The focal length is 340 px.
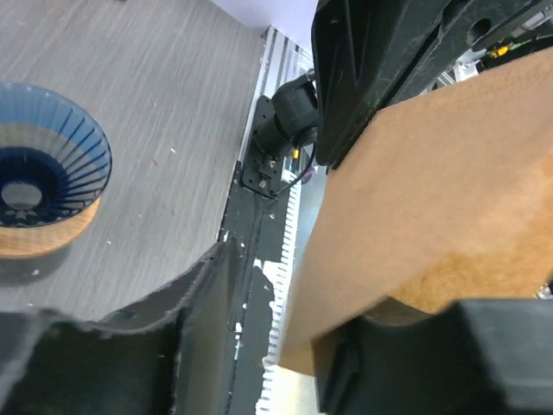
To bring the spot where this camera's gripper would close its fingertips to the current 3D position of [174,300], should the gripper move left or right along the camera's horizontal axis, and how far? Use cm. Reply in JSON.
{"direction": "left", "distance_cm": 2.2}

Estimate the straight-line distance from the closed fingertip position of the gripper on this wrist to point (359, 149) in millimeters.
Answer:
58

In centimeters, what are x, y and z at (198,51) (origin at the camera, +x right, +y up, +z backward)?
(-13.5, 26.9, -57.5)

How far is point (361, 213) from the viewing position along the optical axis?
10.9cm

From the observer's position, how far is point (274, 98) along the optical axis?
487mm

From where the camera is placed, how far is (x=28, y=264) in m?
0.335

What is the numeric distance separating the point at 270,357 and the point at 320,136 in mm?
376

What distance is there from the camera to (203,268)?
4.24 inches

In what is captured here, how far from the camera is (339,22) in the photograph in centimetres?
16.6

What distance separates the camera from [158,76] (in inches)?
20.04

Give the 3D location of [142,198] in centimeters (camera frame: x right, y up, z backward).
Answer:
(-17.1, 1.4, -42.9)

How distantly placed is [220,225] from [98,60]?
0.279 meters

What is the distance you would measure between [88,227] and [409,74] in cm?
36.8

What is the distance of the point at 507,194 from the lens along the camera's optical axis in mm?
68

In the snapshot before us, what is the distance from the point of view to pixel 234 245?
1.587ft

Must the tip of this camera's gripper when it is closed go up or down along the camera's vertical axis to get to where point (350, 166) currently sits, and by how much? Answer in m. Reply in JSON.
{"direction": "up", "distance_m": 0.036}

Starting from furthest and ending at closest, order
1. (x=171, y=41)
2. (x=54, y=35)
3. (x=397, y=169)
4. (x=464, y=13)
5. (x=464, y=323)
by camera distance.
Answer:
(x=171, y=41) → (x=54, y=35) → (x=464, y=13) → (x=397, y=169) → (x=464, y=323)

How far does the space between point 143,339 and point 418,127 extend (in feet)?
0.318

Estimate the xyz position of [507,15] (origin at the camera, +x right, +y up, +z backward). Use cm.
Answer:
(9.0, 7.5, -13.1)

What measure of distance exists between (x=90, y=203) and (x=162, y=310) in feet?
0.534

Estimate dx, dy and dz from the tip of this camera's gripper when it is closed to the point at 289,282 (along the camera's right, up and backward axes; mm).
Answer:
(21, -93, -370)

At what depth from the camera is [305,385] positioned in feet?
1.550

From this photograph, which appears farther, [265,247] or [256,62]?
[256,62]

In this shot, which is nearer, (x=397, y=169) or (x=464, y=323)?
(x=464, y=323)

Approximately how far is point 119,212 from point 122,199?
0.057 feet

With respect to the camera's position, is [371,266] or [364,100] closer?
[371,266]

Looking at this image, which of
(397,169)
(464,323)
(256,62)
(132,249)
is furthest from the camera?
(256,62)
